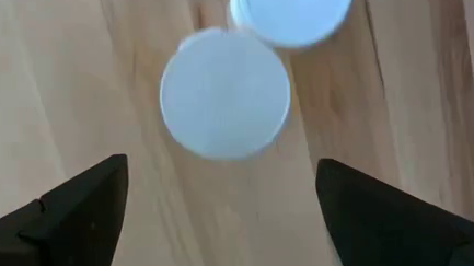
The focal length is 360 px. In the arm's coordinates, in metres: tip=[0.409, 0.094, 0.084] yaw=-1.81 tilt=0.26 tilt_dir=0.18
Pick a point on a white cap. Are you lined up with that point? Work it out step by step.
White cap: pixel (224, 93)
Where the gripper would land: (230, 164)
Offset right in the picture: about -0.001 m
Offset up in the picture: about 0.025 m
Picture right, in the arm's axes = (cos(yaw), sin(yaw)) = (cos(-1.81), sin(-1.81)) = (-0.237, -0.972)
Picture up, in the arm's axes = (-sin(yaw), cos(yaw)) = (0.972, -0.237)
Move = offset right * picture right + offset up * picture up = -0.001 * (-0.237, -0.972) + 0.025 * (0.972, -0.237) = (0.025, -0.005) m
Target = tip + move = (0.409, 0.094) + (0.025, -0.005) = (0.434, 0.089) m
Length of the move = sqrt(0.025^2 + (-0.005)^2) = 0.025 m
Lined up (within 0.02 m)? 0.025 >= 0.02, so no
